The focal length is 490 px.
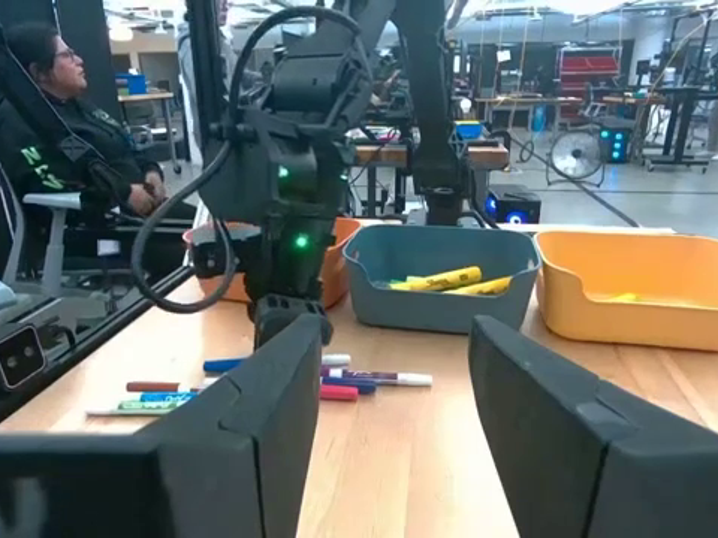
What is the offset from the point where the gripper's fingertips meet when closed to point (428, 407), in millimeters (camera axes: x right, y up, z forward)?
(50, -97, 299)

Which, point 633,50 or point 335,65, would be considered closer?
point 335,65

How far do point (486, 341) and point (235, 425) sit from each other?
0.052 m

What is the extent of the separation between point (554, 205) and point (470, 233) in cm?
297.8

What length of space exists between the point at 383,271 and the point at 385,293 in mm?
112

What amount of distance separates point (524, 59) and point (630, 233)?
3.563 metres

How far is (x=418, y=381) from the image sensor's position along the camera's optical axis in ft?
1.429

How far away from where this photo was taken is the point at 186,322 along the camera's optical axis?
1.809 feet

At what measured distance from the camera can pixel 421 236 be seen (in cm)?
62.6

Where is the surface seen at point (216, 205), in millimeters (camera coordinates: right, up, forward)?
(-101, 45, 341)

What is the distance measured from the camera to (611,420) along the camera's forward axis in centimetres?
6.3

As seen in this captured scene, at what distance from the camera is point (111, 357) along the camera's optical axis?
1.578ft

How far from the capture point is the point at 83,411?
39.9cm

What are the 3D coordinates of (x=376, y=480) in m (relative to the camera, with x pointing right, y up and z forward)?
(0.012, -0.146, 0.334)

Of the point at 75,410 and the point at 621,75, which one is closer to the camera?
the point at 75,410

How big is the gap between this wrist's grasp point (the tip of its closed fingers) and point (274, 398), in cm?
4.5

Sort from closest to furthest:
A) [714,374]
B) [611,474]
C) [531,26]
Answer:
[611,474]
[714,374]
[531,26]

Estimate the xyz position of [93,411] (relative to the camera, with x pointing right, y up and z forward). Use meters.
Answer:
(-0.220, -0.119, 0.396)

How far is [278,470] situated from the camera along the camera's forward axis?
7.0cm

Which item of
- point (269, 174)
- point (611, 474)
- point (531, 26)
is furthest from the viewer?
point (531, 26)

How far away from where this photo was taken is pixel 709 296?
546mm

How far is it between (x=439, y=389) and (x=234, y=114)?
0.924 ft

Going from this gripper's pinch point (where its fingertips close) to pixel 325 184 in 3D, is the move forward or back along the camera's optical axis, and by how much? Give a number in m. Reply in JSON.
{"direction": "forward", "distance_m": 0.257}

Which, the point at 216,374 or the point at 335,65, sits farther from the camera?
the point at 216,374

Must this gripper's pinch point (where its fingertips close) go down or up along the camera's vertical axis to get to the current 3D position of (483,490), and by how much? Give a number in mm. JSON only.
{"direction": "down", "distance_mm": 129}

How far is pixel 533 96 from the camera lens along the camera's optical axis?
3690 mm

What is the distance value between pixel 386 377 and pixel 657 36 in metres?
4.345
